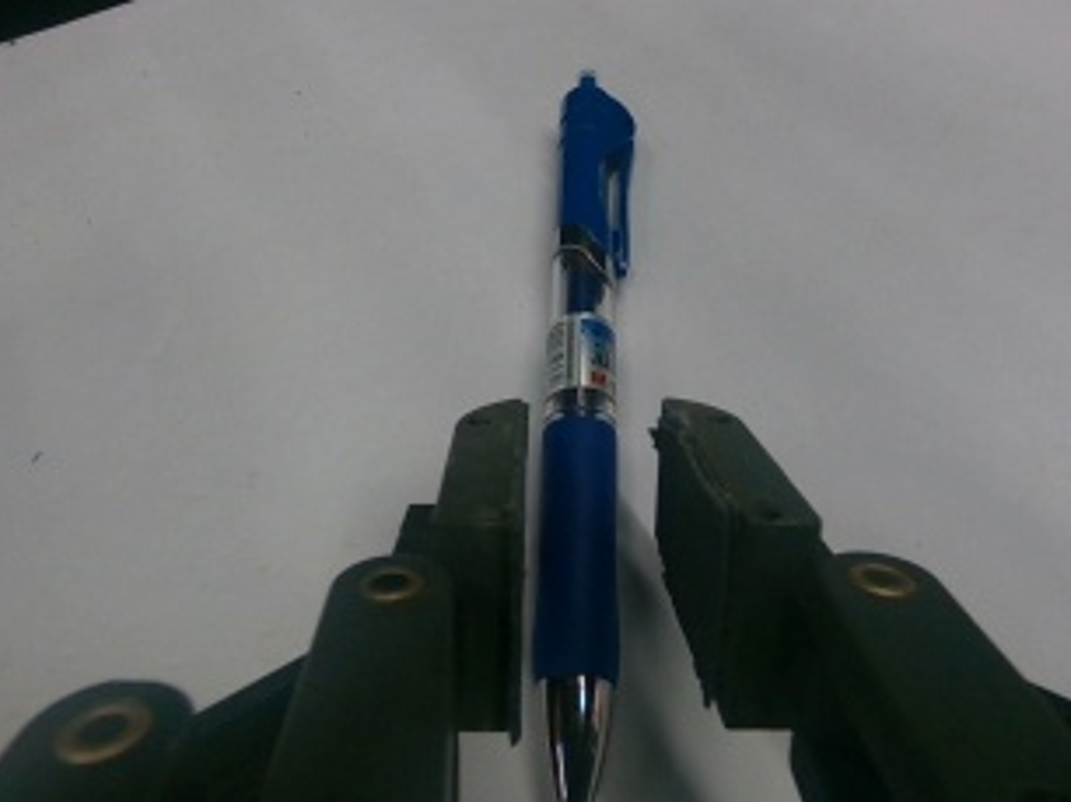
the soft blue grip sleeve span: 3.3 cm.
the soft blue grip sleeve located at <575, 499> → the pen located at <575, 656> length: 1.9 cm.
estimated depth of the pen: 8.4 cm.
